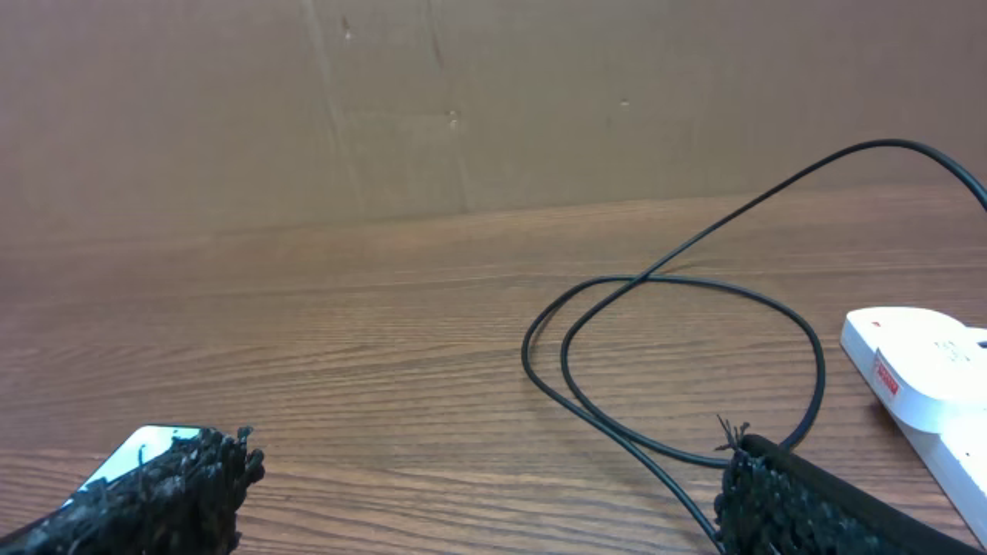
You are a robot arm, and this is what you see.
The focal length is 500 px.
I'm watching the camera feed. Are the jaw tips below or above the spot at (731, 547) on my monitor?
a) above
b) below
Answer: a) above
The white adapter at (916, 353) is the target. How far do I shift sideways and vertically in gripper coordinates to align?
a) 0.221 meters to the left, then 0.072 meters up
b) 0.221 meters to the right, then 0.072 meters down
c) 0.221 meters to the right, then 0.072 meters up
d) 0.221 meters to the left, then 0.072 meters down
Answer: b) 0.221 meters to the right, then 0.072 meters down
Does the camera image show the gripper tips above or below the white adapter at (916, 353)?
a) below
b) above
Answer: a) below
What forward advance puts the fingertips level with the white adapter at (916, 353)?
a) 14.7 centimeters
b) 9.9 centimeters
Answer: a) 14.7 centimeters
